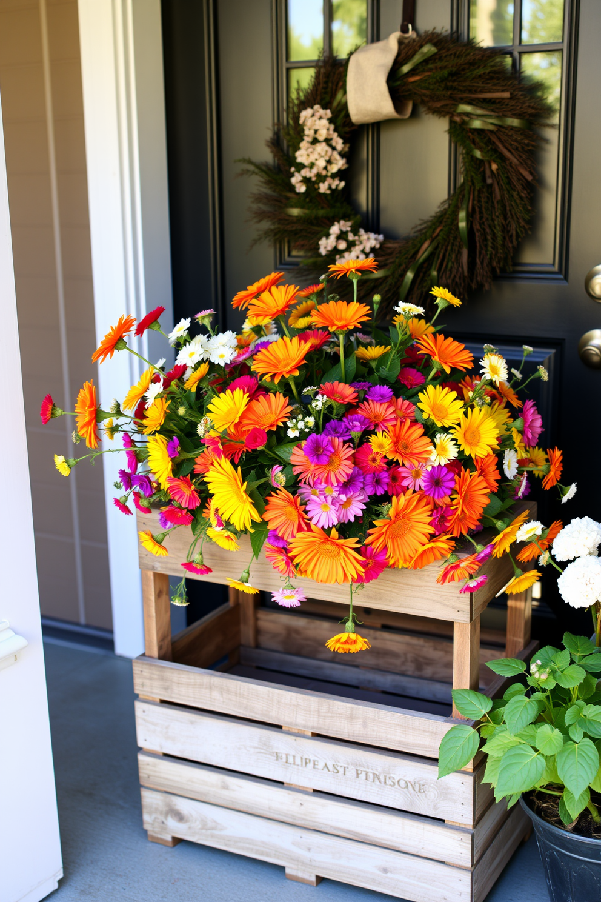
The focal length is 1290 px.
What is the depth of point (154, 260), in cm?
248.4
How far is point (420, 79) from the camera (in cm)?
213.1
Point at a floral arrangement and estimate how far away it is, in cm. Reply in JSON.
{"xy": [323, 442], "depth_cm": 164.7}
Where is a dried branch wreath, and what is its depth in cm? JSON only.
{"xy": [458, 221], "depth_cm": 215.5}
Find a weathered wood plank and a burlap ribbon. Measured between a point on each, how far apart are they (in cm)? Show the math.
Weathered wood plank: pixel (308, 762), depth ≈ 190.5 cm
Burlap ribbon: pixel (374, 81), depth ≈ 213.2 cm
Difference across the image ≈ 107.4 cm
Depth difference = 213.2 - 190.5 = 22.7 cm
Total distance = √(difference across the image² + depth difference²) = √(107.4² + 22.7²) = 109.8 cm
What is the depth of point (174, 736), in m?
2.012
